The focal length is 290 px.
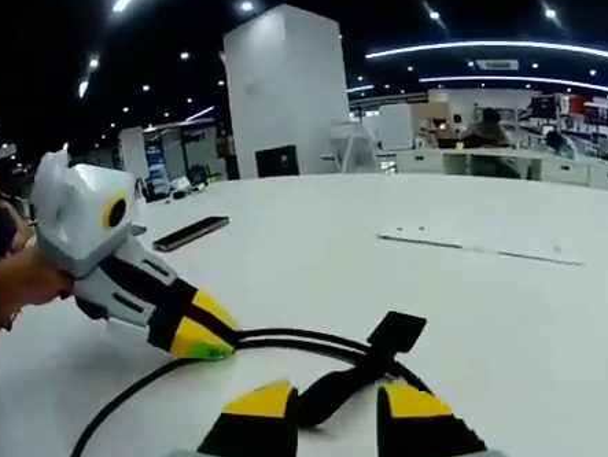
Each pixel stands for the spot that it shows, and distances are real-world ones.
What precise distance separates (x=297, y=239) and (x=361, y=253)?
123mm

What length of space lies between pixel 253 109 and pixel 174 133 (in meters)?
3.50

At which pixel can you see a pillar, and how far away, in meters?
[283, 96], 2.666 meters

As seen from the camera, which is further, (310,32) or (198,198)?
(310,32)

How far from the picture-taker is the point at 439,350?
175 millimetres

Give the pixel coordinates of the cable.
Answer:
(290, 338)

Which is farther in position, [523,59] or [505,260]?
[523,59]

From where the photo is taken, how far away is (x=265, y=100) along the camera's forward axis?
2817 millimetres

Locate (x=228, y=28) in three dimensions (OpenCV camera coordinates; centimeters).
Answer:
(-103.8, -258.0, 298.1)

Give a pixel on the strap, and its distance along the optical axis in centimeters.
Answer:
[369,373], 16.6 centimeters

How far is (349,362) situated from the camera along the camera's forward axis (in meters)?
0.18

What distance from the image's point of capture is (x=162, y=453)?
0.391 ft

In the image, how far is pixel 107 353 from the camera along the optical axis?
0.721 feet

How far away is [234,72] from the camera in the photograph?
9.804 feet

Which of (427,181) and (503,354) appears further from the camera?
(427,181)

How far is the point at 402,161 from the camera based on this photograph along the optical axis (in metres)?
2.23

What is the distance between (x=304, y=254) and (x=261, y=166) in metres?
2.66

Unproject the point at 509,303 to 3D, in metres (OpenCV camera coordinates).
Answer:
(0.181, 0.065, 0.202)

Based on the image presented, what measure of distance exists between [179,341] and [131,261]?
0.258 feet

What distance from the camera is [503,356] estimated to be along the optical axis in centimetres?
15.1
